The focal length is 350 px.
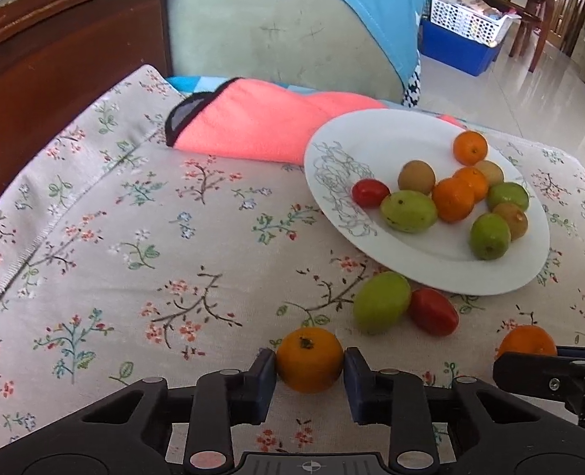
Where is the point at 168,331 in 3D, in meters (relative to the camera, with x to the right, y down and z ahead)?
(-0.068, 0.050, 0.179)

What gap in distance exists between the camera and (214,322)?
18.5cm

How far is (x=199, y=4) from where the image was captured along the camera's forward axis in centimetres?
37.0

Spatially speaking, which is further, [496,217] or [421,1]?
[421,1]

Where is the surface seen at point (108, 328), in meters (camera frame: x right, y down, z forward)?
(-0.106, 0.049, 0.177)

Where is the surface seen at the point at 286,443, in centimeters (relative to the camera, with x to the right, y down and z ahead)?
(-0.4, 9.4, 14.3)

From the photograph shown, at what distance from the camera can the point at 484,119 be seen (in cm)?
112.8

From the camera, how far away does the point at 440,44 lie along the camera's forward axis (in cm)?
145.5

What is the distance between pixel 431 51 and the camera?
4.975 ft

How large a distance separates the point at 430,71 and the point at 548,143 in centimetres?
62.0

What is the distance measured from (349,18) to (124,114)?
0.862ft

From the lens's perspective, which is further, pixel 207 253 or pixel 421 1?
pixel 421 1

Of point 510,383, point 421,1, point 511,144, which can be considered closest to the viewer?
point 510,383

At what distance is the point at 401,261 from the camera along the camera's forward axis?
20.1 centimetres

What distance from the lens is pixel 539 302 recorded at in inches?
7.83

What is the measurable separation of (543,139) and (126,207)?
1446mm

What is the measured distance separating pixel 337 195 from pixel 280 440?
0.155 metres

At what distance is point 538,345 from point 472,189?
0.422ft

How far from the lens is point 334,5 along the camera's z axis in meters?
0.337

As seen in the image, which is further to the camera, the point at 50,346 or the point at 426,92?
the point at 426,92

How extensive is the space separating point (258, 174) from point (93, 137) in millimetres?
160

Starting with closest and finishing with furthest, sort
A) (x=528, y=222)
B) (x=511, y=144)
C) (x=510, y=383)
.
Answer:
(x=510, y=383) → (x=528, y=222) → (x=511, y=144)

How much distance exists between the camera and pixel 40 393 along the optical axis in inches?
5.80
